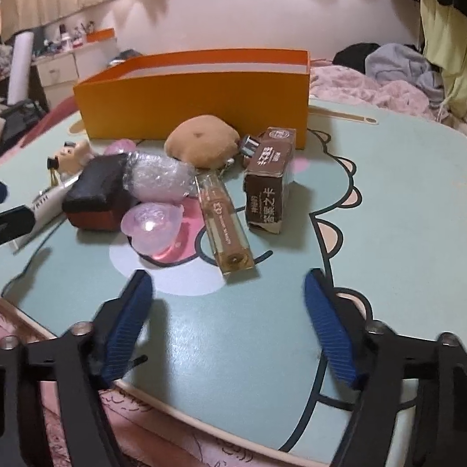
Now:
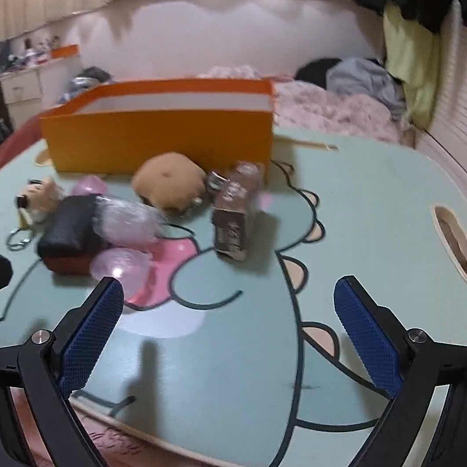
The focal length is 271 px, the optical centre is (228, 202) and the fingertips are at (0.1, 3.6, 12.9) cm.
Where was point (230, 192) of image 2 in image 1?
[265, 156]
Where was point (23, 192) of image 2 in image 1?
[54, 155]
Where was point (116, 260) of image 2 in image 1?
[145, 214]
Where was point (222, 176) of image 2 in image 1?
[257, 141]
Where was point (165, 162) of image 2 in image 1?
[197, 123]
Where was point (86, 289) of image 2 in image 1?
[111, 246]
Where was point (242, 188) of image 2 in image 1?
[277, 153]
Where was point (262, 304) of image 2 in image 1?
[292, 268]
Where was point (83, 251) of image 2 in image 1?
[110, 205]
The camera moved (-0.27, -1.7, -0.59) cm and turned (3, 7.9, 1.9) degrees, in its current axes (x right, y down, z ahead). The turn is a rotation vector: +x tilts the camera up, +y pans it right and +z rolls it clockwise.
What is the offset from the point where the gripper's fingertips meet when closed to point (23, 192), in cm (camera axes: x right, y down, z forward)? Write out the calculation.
Same point in image 1: (54, 155)
Lens distortion: too large to triangulate
Depth ≈ 17.4 cm
Right of the camera ≈ -16.7 cm
Down from the camera ≈ -0.8 cm
Offset = (right, down, depth) - fingertips = (-16.7, -0.8, 17.4) - (0.1, 3.6, 12.9) = (-16.8, -4.4, 4.5) cm
Between the fingers? no
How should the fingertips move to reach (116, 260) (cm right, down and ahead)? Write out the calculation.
Same point in image 1: (145, 214)
Lens distortion: too large to triangulate
Depth ≈ 14.7 cm
Right of the camera ≈ -6.6 cm
Down from the camera ≈ 3.4 cm
Offset = (right, down, depth) - fingertips = (-6.6, 3.4, 14.7) - (0.1, 3.6, 12.9) = (-6.7, -0.2, 1.8) cm
Between the fingers? no
